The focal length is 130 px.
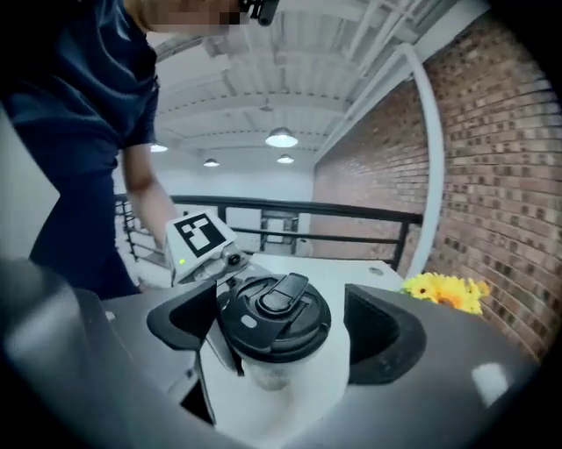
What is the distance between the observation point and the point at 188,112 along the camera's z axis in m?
2.009

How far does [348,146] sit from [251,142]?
340.8 centimetres

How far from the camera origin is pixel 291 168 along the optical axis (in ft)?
17.726

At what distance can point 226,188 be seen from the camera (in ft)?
17.834

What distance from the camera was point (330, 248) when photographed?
297.1 cm

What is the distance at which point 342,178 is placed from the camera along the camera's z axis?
251.9 cm

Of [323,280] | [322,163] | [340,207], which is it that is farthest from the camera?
[322,163]

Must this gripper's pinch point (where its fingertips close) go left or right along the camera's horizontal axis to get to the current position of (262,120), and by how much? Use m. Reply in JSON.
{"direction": "left", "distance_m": 0.443}

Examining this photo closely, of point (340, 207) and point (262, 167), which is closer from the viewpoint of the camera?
point (340, 207)

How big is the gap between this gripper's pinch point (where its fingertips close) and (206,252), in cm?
8.7

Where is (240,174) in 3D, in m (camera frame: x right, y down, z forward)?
(-1.687, -1.931, 5.331)

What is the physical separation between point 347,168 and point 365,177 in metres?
0.747

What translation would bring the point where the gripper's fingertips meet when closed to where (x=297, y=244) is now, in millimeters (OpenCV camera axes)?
(620, 796, 4501)

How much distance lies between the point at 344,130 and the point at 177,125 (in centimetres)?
438.3

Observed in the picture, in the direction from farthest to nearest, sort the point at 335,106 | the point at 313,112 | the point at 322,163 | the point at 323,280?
1. the point at 322,163
2. the point at 313,112
3. the point at 335,106
4. the point at 323,280

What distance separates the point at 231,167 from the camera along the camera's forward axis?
5227 mm

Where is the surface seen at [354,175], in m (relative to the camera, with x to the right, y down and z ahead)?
(1.268, -0.760, 2.020)

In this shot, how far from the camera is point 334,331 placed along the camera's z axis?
0.740 feet

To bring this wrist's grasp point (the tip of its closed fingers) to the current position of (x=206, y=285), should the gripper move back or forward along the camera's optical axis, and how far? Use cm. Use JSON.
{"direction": "back", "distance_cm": 4.0}

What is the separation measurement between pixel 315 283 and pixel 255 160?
563.0 cm

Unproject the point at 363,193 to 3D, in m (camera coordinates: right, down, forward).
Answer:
(1.223, -0.393, 1.718)

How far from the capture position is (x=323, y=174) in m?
4.060

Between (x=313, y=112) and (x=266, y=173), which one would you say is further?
(x=266, y=173)

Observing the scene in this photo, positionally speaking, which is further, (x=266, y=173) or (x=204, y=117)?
(x=266, y=173)

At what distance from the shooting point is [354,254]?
1.872 metres

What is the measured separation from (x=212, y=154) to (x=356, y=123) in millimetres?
5413

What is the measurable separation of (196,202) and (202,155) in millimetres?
5623
